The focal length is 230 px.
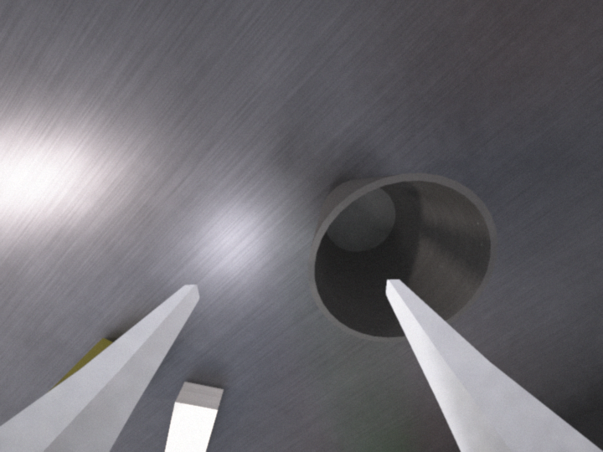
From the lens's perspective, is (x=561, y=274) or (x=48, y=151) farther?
(x=561, y=274)

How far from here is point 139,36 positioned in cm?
14.0

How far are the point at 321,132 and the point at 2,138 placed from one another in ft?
0.704

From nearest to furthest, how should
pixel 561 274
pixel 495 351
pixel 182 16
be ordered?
pixel 182 16 → pixel 561 274 → pixel 495 351

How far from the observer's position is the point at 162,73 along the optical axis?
14.6 cm

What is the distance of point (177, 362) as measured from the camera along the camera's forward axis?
0.224 m

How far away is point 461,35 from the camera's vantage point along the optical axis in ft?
0.467

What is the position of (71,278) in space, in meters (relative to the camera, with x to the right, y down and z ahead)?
(-0.189, 0.043, 0.192)

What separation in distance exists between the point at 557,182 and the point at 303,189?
0.188m

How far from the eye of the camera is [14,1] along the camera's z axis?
0.437 feet

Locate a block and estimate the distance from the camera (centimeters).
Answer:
[193,418], 22.1 centimeters

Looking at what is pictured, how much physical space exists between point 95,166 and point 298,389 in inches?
10.38

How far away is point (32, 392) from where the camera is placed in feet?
0.766

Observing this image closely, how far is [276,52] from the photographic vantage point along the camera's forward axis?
143 millimetres

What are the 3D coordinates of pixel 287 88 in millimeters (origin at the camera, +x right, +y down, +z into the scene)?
(-9, -89, 150)

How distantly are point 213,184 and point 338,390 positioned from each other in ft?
0.772

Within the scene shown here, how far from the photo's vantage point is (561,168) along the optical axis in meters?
0.170

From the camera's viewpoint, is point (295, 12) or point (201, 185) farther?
point (201, 185)
